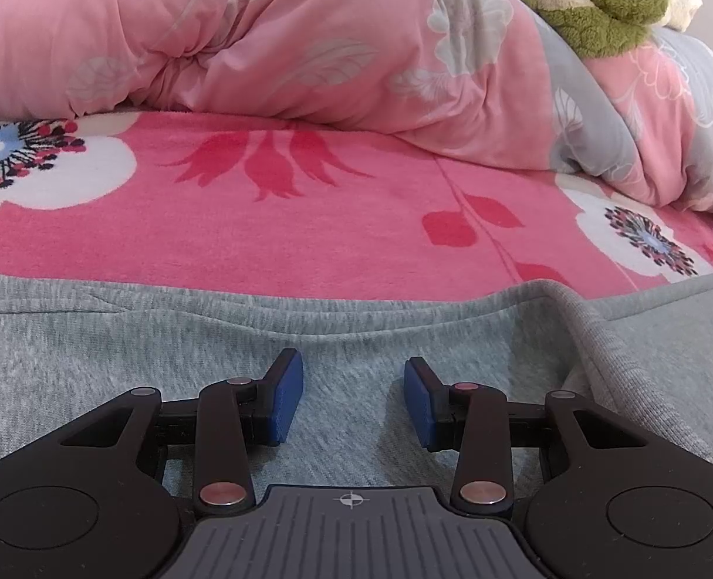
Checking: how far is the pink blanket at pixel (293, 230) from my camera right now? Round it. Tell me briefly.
Somewhere near 0.25 meters.
